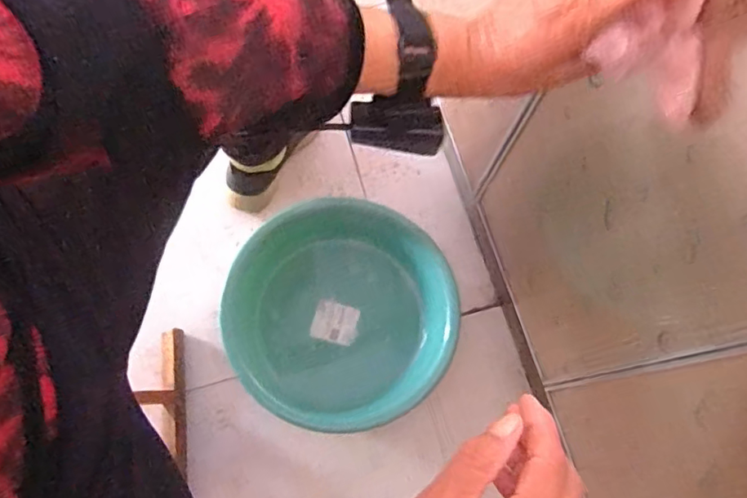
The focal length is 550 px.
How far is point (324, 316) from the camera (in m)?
0.798
